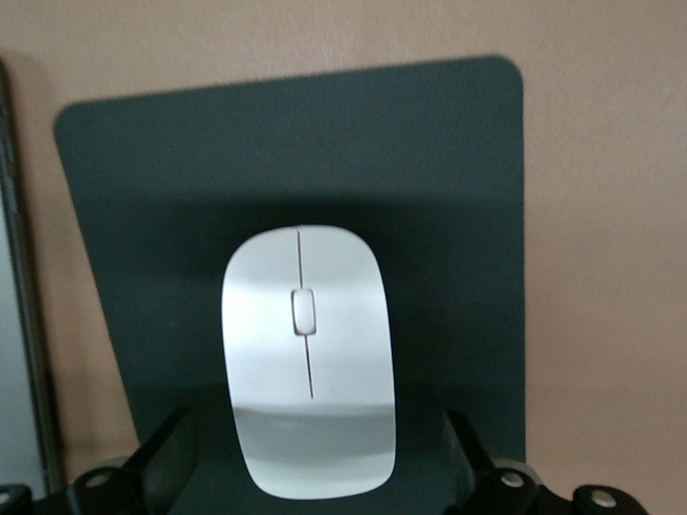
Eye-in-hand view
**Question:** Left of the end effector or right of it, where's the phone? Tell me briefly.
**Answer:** left

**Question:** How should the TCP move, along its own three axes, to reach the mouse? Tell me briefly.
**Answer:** 0.003 metres left, 0.041 metres up and 0.025 metres back in the hand's frame.

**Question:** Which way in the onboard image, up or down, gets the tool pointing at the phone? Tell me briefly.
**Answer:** Down, toward the phone.

